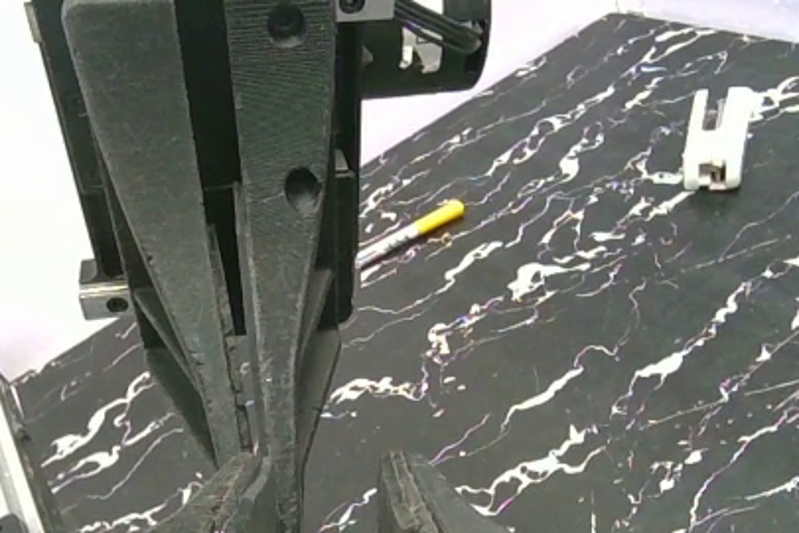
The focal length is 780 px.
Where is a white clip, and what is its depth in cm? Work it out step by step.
Pixel: (721, 139)
Opposite edges: (688, 133), (744, 144)
Size in the image = √((744 − 688)² + (144 − 133)²) = 57 px
Real size ≈ 3.8 cm
Distance = focal length × real size / size in the image = 780 × 3.8 / 57 = 52.0 cm
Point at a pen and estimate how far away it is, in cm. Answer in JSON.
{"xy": [411, 228], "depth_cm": 61.8}
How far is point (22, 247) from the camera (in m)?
0.667
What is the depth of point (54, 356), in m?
0.684
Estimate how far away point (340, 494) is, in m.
0.458
